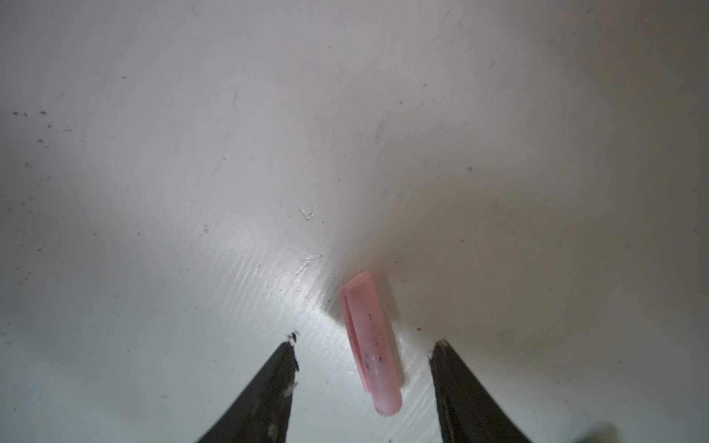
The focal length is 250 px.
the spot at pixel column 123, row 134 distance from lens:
118 mm
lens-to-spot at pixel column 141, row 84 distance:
114 mm
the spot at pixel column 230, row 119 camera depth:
109 mm
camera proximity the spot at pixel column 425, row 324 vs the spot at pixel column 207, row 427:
The spot at pixel column 425, row 324
